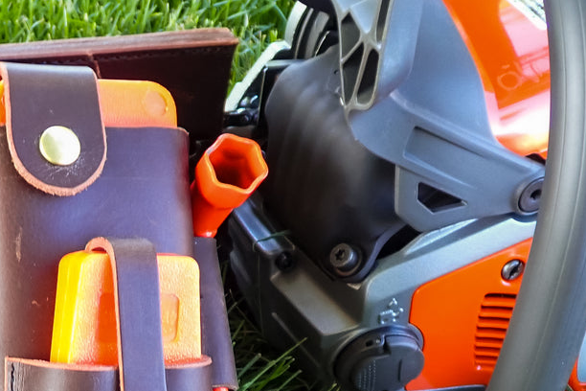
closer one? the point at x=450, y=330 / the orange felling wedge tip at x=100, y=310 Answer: The orange felling wedge tip at x=100, y=310 is nearer.
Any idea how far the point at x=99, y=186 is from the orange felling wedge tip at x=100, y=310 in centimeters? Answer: Looks like 5.7 cm.
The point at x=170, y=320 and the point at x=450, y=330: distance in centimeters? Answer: Just about 19.8 cm.
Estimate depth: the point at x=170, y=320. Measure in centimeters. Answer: It's roughly 68.6 cm from the lens.
